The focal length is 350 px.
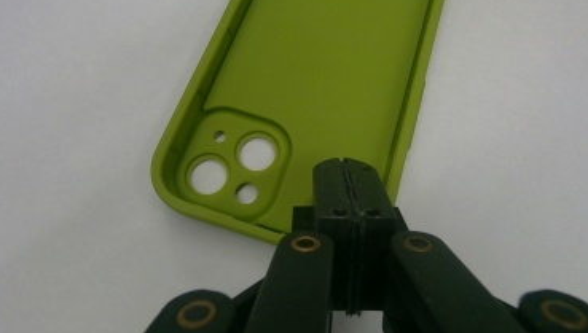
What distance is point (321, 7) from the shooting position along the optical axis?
0.131m

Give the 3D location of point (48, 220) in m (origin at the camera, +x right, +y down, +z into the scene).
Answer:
(-0.080, 0.018, 0.115)

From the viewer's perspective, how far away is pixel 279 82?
11.8 cm

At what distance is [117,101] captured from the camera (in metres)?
0.128

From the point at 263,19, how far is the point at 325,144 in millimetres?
54

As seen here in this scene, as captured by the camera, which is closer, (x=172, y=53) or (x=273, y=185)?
(x=273, y=185)

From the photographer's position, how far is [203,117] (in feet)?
0.412

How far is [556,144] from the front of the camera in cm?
12.4

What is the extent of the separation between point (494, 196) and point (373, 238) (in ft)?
0.235

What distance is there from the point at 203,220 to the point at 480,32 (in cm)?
13.0

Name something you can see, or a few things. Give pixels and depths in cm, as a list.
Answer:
- case (311, 74): 12.0 cm

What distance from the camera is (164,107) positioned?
127 mm

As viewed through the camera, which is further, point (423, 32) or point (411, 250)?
point (423, 32)

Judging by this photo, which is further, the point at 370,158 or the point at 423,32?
the point at 423,32

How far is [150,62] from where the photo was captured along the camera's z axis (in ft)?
0.434

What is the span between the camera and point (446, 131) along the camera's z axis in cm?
12.5

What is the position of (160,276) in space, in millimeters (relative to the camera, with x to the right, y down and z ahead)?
(-42, 35, 110)

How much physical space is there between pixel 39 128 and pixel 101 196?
35 mm
